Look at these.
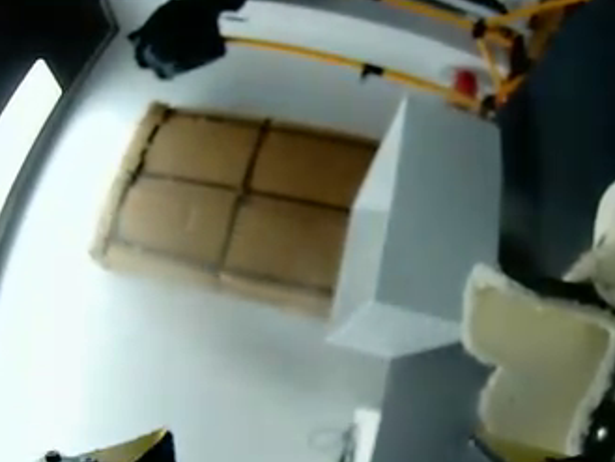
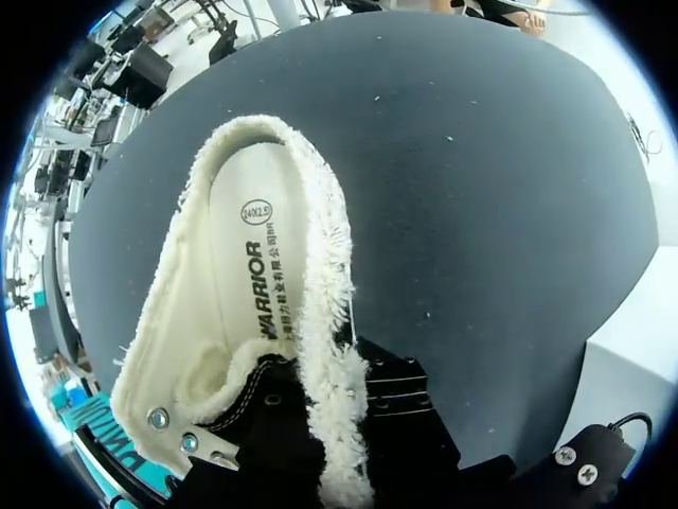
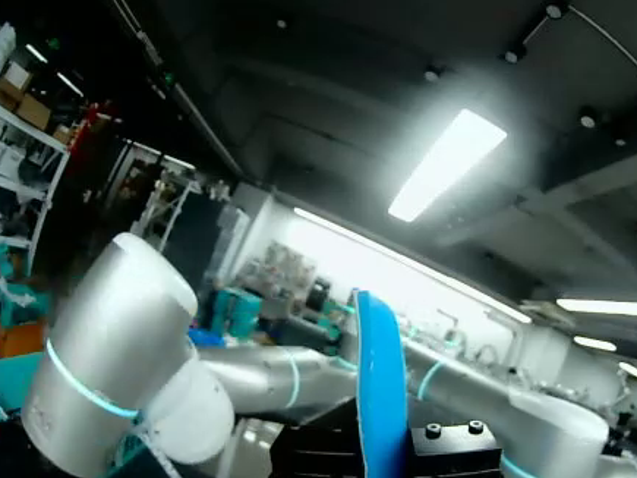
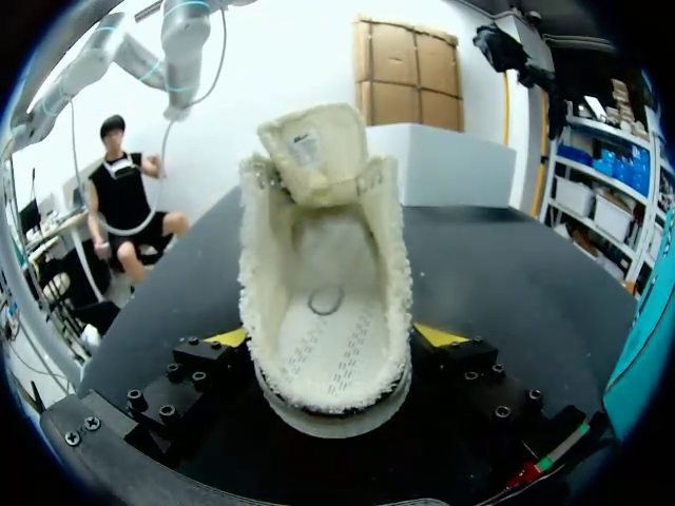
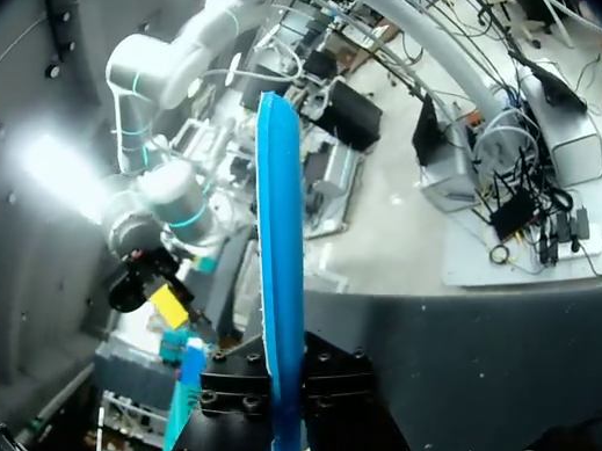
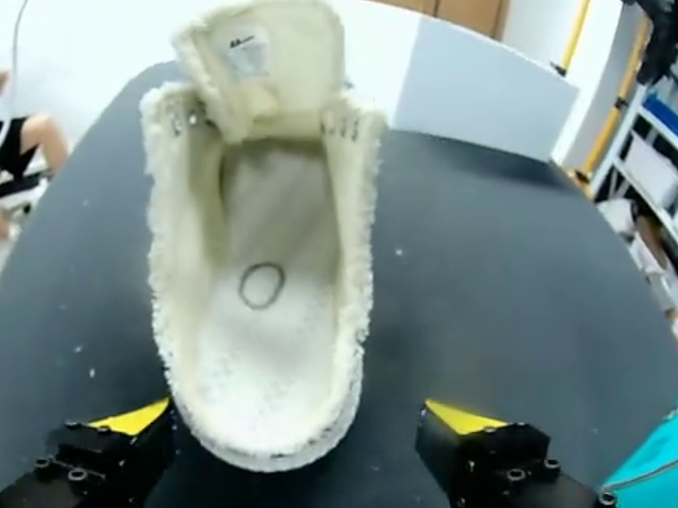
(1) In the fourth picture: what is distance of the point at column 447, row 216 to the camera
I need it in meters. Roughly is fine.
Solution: 0.3 m
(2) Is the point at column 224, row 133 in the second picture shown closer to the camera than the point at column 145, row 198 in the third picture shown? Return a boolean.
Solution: True
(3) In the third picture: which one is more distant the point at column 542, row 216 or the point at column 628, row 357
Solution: The point at column 628, row 357
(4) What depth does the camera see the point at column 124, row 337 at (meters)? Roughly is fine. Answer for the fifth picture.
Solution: 4.0 m
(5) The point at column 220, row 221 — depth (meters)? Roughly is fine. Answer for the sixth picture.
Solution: 0.2 m
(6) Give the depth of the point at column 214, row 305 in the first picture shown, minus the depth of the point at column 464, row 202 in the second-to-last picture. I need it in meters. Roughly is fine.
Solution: 0.8 m
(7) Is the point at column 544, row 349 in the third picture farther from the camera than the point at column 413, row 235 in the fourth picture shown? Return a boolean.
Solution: True
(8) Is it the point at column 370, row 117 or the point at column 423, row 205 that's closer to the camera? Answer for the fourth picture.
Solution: The point at column 423, row 205
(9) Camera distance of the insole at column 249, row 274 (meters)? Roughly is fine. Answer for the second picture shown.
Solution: 0.1 m
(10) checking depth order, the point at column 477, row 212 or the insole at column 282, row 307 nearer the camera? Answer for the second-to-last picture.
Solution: The insole at column 282, row 307
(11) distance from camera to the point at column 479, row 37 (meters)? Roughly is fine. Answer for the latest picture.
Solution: 0.3 m
